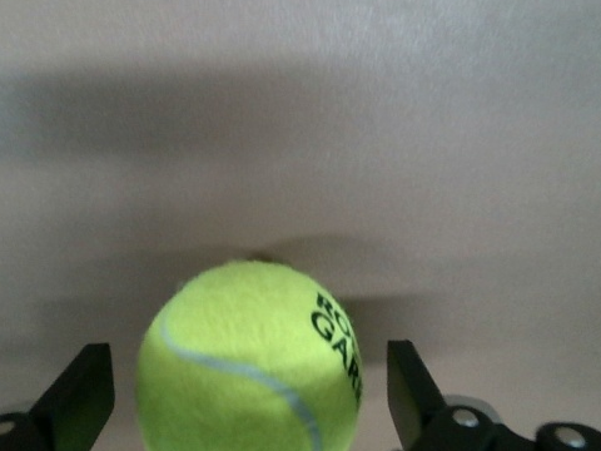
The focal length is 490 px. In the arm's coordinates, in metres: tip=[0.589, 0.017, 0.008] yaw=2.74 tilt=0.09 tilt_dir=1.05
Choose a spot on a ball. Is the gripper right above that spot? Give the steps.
Ball: pixel (252, 371)
Where the gripper would land: (250, 355)
Error right in the picture ≈ 0.003 m
Error up in the picture ≈ 0.023 m, after correcting for the viewing angle (in raw pixels, the point is below the landing spot)
Picture right, in the arm's axes = (cos(yaw), sin(yaw)) = (cos(2.74), sin(2.74)) = (-0.920, 0.391)
Picture up, in the arm's axes = (-sin(yaw), cos(yaw)) = (-0.391, -0.920)
Move = error right × picture right + error up × picture up = 0.003 × (-0.920, 0.391) + 0.023 × (-0.391, -0.920) = (-0.012, -0.020) m
Target = tip + move = (0.589, 0.017) + (-0.012, -0.020) = (0.577, -0.003) m
Length of the move = √((-0.012)² + (-0.020)²) = 0.023 m
Lined up (within 0.02 m)? 0.023 ≥ 0.02, so no
